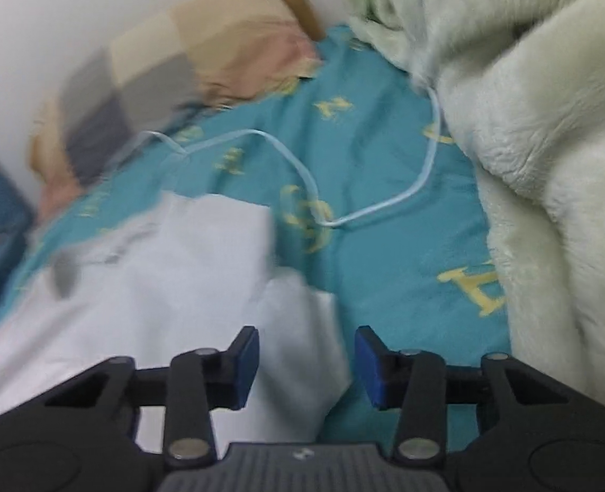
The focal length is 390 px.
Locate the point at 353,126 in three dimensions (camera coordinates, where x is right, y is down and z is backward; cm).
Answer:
(5.6, -13.1, -41.7)

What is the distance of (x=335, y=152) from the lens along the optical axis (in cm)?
40.1

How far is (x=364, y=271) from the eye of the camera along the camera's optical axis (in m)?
0.27

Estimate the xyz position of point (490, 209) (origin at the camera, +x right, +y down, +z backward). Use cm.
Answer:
(9.1, -1.8, -17.4)

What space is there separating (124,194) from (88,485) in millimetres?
609

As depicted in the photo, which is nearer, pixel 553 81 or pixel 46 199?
pixel 553 81

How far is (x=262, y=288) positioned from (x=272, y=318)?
0.076 ft

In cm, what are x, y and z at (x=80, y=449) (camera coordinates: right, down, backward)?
(-3.7, 3.4, -5.1)

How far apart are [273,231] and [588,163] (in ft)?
0.71

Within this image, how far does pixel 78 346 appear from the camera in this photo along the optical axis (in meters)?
0.31

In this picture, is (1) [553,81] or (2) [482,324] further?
(2) [482,324]

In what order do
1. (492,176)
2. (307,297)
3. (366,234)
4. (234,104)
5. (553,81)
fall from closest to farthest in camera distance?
(553,81) → (492,176) → (307,297) → (366,234) → (234,104)

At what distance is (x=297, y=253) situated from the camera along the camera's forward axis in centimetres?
30.4

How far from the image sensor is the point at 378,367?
96 millimetres

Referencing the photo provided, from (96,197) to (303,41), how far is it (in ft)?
1.67

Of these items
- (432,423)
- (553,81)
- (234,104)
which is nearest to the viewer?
(432,423)

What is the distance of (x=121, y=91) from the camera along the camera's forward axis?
2.457ft

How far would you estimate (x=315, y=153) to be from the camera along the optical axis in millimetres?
423

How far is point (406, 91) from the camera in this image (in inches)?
16.40

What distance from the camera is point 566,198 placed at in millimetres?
96

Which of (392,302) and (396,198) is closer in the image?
(392,302)

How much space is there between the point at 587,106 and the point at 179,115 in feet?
2.41

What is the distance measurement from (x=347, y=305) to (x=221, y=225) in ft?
0.45
